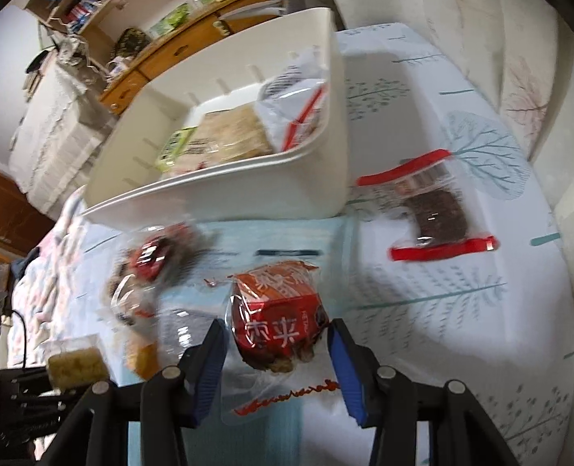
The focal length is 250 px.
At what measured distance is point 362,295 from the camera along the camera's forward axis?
0.156 m

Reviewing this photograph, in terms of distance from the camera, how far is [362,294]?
0.515 ft

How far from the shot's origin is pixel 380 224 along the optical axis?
6.72 inches

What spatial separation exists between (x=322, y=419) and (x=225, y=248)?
138 mm

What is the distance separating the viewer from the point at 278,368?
3.79 inches

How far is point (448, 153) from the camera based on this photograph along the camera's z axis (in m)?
0.168

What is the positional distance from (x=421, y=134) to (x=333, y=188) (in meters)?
0.115

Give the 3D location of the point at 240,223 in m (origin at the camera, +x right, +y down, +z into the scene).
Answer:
(-0.034, -0.007, 0.181)

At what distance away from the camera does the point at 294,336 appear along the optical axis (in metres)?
0.096

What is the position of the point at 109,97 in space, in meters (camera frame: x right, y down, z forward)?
(-0.959, -0.791, 0.969)

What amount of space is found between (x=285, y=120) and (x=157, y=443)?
8.18 inches

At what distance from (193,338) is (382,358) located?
12.2 cm

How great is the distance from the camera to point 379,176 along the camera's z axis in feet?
0.608

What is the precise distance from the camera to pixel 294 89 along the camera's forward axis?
0.555 feet

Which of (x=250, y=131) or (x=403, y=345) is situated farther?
(x=250, y=131)

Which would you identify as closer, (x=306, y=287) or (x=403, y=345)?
(x=306, y=287)

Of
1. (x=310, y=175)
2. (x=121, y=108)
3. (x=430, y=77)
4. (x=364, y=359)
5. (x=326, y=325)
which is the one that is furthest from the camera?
(x=121, y=108)

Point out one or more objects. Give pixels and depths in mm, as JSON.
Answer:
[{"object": "red-edged wrapper", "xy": [436, 215], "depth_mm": 141}, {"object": "white basket", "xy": [277, 183], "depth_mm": 133}, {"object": "dark red wrapped snack", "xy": [155, 260], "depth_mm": 155}, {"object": "red snack pack", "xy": [277, 317], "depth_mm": 98}]
